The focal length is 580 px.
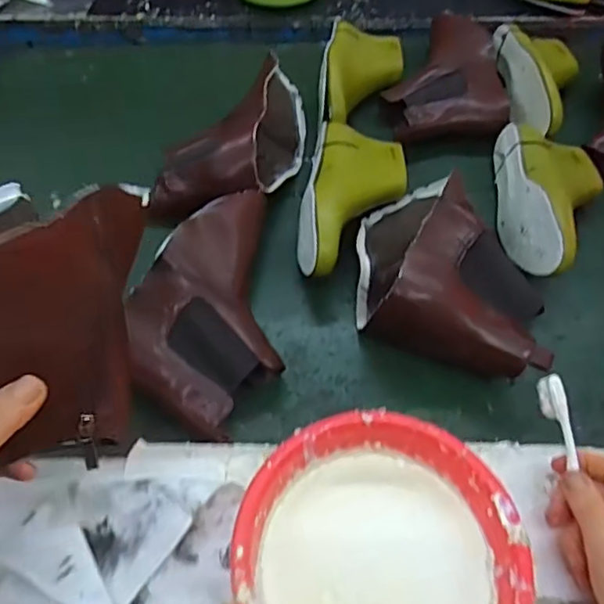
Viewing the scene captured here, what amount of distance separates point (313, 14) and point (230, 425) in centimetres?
74.0

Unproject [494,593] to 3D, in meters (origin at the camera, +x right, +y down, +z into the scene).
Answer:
(0.130, 0.197, 0.393)

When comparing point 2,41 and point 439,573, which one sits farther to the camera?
point 2,41

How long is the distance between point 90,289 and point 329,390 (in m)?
0.288

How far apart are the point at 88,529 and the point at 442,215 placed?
16.51 inches

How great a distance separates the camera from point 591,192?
0.688 metres

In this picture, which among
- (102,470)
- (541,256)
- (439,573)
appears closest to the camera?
(439,573)

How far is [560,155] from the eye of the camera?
2.336ft

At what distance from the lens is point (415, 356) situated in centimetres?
60.1

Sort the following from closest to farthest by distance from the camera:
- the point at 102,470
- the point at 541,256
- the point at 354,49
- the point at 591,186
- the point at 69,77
the point at 102,470 < the point at 541,256 < the point at 591,186 < the point at 354,49 < the point at 69,77

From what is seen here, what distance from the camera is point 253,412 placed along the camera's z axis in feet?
1.841

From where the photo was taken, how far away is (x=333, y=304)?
64.5 centimetres

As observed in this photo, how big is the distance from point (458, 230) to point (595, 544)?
29.5cm

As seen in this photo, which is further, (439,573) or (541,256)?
(541,256)

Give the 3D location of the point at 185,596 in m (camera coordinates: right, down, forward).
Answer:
(-0.086, 0.217, 0.428)

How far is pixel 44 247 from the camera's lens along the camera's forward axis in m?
0.328

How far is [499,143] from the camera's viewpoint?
2.470ft

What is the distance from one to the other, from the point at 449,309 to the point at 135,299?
0.974ft

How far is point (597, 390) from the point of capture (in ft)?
1.904

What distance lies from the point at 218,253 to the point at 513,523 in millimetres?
372

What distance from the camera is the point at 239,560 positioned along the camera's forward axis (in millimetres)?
376

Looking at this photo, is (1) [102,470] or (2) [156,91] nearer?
(1) [102,470]

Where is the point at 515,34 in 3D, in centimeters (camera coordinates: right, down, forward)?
(31.8, -40.0, 86.7)
